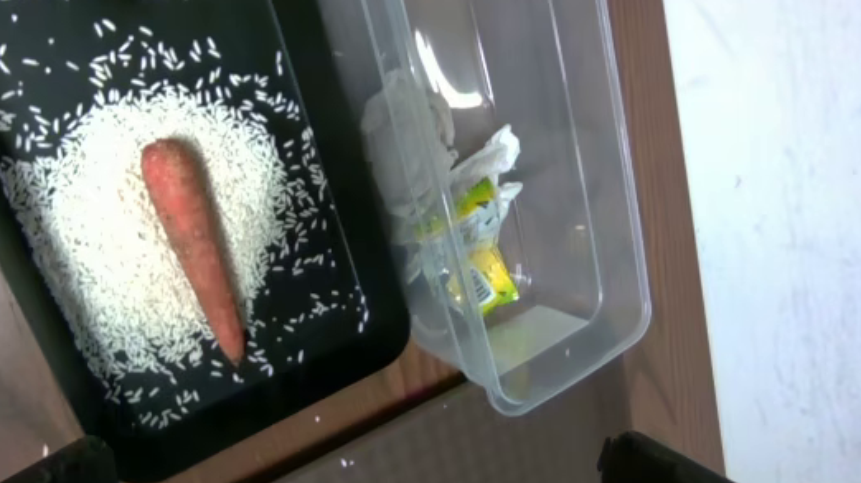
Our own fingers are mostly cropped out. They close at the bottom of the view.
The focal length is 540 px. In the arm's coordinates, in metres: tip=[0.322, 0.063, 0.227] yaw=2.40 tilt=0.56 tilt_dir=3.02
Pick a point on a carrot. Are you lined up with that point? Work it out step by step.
Carrot: at (170, 165)
Going straight down, the gripper lands at: (165, 280)
Gap right in the image: about 0.001 m
Gap up in the image: about 0.062 m
Image right, in the arm's axes = (cos(yaw), sin(yaw)) = (cos(2.40), sin(2.40)) = (-0.737, 0.675)
Image up, in the arm's axes = (-sin(yaw), cos(yaw)) = (-0.675, -0.737)
Move = gap right * image right + gap up * image up = 0.001 * (-0.737, 0.675) + 0.062 * (-0.675, -0.737) = (-0.043, -0.045) m
Target = tip + move = (0.322, 0.063) + (-0.043, -0.045) = (0.279, 0.018) m
Distance to move = sqrt((-0.043)^2 + (-0.045)^2) = 0.062 m
Lined up (within 0.02 m)? 0.062 >= 0.02, so no
